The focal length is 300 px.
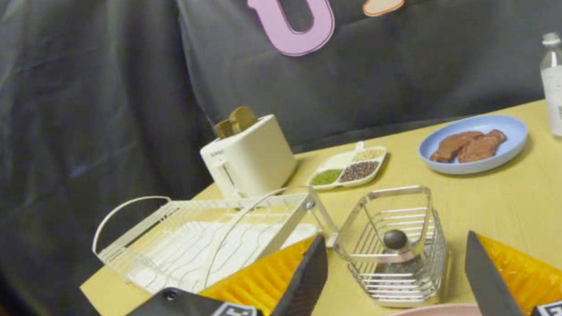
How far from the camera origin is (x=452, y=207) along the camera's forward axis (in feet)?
1.14

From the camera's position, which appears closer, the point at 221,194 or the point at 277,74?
the point at 221,194

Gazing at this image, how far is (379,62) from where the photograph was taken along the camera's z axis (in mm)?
745

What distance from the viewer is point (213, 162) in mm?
632

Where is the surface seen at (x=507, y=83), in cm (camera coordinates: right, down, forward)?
(54.1, -20.8, 54.7)

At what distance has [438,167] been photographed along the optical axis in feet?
1.35

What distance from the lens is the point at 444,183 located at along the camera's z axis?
0.40 m

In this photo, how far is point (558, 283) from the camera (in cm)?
6.3

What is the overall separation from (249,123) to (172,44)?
2.173 feet

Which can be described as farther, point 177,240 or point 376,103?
point 376,103

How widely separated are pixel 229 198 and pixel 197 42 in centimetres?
74.1

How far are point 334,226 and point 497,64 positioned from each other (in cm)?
59.5

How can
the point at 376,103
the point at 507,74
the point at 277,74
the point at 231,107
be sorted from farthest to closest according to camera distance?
1. the point at 231,107
2. the point at 277,74
3. the point at 376,103
4. the point at 507,74

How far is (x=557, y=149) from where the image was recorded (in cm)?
29.8

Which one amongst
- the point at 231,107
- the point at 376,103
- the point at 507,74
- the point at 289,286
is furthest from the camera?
the point at 231,107

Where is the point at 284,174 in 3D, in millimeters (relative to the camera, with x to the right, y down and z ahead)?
(7, 44, 687)

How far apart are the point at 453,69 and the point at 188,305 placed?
788mm

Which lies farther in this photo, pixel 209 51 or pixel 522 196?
pixel 209 51

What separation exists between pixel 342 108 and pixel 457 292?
73.4 centimetres

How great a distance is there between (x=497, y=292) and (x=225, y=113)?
1.12m

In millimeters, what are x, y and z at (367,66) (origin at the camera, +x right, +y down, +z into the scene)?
(231, -294, 773)

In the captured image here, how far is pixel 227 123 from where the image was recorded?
69.4 centimetres

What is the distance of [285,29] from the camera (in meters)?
0.86
